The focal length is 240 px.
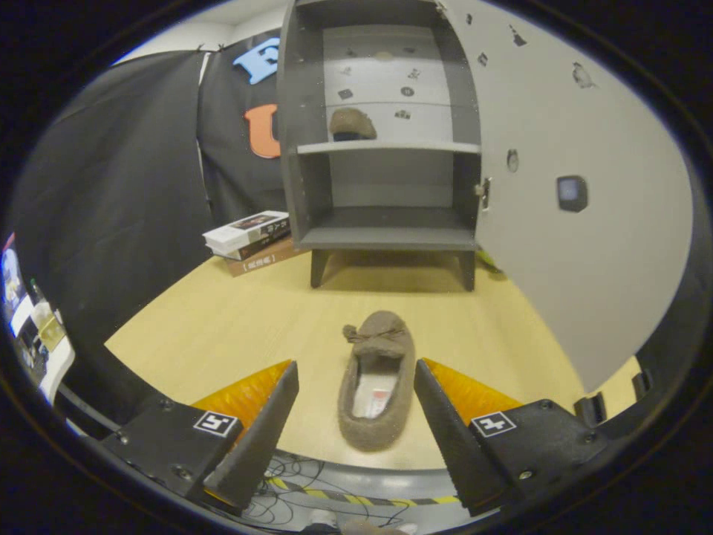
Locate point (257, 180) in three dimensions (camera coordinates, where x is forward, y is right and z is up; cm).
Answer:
(81.1, -38.1, 38.8)

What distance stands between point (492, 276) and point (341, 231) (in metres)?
0.384

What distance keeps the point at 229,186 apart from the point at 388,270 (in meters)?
0.774

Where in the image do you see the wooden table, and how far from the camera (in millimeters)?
(227, 319), 427 millimeters

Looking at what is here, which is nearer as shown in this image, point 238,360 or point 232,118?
point 238,360

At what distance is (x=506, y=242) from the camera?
0.932ft

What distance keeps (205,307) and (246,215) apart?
0.581m

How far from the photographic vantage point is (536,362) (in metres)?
0.274

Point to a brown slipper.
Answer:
[378,379]

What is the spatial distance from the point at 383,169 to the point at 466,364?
0.569m

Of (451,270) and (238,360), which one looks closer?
(238,360)

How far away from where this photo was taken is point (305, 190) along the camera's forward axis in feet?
1.499

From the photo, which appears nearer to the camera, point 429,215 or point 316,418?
point 316,418

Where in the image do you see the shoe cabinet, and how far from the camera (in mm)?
(383, 141), 351 mm

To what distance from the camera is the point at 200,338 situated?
362 millimetres

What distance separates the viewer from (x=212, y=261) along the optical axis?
2.304 feet

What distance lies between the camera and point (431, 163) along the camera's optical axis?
571mm

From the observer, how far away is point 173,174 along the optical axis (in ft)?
2.108

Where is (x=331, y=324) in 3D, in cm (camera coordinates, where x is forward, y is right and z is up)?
(41.9, -4.5, -11.7)

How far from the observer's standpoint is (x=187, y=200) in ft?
2.428

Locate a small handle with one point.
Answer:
(571, 193)
